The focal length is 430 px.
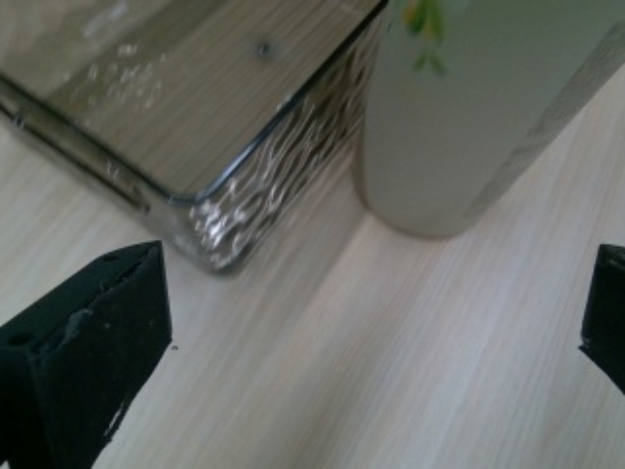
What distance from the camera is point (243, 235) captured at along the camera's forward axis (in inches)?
7.27

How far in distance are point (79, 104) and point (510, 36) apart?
0.224 m

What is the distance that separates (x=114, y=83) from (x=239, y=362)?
17.4cm

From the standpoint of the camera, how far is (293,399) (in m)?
0.183

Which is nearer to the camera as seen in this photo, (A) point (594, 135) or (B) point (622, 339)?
(B) point (622, 339)

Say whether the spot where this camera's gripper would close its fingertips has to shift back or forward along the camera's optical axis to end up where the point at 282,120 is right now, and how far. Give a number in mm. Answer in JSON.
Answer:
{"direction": "forward", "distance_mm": 37}

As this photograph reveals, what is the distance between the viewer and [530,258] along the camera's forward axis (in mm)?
212

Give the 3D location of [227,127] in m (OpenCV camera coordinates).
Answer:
(-0.047, -0.059, 0.239)

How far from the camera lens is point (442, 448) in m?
0.174

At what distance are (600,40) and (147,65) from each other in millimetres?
231

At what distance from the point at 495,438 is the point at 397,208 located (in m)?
0.110

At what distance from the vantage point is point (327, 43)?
10.55 inches

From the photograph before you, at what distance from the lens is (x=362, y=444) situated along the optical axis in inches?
6.89

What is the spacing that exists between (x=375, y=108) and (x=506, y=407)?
14.1cm

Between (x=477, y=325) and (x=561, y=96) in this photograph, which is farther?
(x=477, y=325)

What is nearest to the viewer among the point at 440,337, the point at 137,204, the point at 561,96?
the point at 561,96

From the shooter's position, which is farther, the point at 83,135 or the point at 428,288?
the point at 428,288

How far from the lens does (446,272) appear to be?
0.680 ft

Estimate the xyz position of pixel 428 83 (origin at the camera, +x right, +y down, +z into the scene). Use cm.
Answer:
(3.9, -5.1, 14.1)

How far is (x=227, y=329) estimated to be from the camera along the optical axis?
0.643 ft

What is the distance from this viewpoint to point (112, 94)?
245 millimetres

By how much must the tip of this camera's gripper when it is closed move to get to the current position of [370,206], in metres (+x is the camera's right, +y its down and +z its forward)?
(0.013, -0.022, 0.105)

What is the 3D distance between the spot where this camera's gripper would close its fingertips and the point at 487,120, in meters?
0.070

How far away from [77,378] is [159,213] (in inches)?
3.94

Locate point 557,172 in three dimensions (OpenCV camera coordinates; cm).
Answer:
(14.1, -3.5, 23.5)

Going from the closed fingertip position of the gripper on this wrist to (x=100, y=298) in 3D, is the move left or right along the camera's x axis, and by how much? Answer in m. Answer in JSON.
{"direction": "left", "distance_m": 0.050}

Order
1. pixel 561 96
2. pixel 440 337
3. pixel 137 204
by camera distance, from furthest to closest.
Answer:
pixel 440 337
pixel 137 204
pixel 561 96
